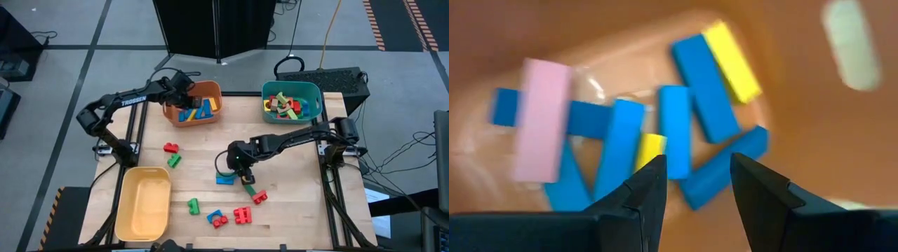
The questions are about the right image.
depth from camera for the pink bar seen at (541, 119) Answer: I'd say 138 mm.
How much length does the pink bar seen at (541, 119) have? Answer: Best guess, 74 mm.
